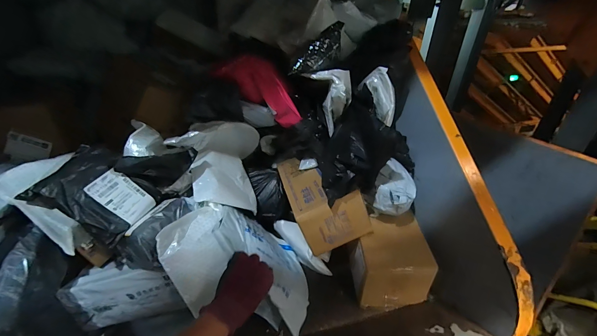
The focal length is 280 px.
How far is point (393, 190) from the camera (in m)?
0.63
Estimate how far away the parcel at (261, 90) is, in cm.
62.2
